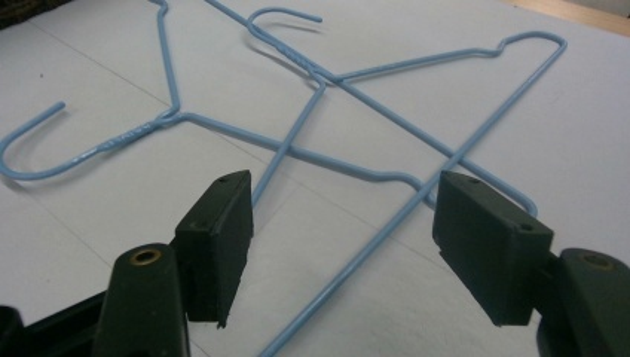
distance the point at column 489, row 78 to the point at column 387, row 250 (millimetres) = 175
viewer distance to the point at column 320, row 63 (millimetres) = 252
farther target (the point at column 387, row 250, the point at column 603, row 33) = point at column 603, row 33
the point at column 473, row 137 depth estimate (millimetres) = 209
